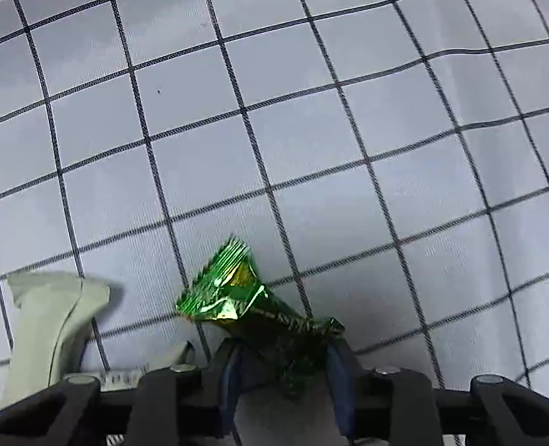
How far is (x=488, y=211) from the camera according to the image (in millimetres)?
168

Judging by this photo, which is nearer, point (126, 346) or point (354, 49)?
point (126, 346)

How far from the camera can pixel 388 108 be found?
0.180 meters

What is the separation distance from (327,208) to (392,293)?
1.58 inches

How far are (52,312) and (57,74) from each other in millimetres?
101

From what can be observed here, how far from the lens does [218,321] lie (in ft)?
0.436

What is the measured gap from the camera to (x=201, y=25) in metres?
0.184

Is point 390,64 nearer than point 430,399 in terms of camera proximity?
No

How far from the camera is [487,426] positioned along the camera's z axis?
7.0cm

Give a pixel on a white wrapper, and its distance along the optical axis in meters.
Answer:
[50,325], 0.145 meters

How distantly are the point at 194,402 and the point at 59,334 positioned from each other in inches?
3.10

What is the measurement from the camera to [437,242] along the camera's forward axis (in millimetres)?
169

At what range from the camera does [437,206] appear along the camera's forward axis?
171mm

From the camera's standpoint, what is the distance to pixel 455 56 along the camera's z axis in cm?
18.0

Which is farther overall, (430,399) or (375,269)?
(375,269)

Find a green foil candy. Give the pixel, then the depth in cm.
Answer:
(249,300), 13.4 cm

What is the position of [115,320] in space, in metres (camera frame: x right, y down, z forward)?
(-0.060, 0.036, 0.165)

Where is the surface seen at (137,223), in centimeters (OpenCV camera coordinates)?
(-5.2, 0.0, 17.2)

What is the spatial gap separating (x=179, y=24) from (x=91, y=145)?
0.063m

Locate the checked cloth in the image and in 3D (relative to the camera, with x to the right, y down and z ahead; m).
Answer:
[337, 107], at (0.025, -0.046, 0.180)
